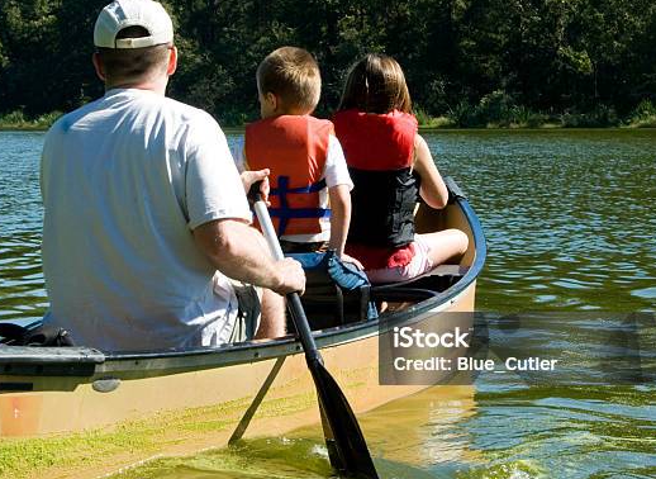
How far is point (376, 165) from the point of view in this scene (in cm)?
622

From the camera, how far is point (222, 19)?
2613 inches

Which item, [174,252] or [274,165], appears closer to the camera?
[174,252]

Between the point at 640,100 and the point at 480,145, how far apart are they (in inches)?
624

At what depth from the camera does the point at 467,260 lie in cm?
754

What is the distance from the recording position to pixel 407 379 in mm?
6163

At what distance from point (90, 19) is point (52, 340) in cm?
6812

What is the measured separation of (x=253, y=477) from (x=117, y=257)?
1.01m

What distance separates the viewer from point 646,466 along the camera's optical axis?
4985mm

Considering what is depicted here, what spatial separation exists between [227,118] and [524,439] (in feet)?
169

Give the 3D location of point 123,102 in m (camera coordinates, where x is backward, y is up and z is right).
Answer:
(-4.18, 0.45, -0.66)

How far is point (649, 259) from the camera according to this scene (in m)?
10.8

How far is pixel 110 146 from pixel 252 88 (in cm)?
5563

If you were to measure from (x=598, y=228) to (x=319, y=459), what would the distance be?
28.2 feet

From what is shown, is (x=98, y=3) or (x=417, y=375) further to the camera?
(x=98, y=3)

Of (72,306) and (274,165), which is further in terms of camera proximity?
(274,165)

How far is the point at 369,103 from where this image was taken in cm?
616

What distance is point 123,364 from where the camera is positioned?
4.24 meters

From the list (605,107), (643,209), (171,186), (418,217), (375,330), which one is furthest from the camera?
(605,107)

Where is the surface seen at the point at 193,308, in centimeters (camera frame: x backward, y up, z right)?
(-445, -24, -47)

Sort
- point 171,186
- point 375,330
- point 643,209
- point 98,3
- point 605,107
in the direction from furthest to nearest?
point 98,3, point 605,107, point 643,209, point 375,330, point 171,186

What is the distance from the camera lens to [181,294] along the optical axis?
4.36 metres

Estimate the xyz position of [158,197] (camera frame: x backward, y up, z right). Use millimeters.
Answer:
(-4170, 138, -548)
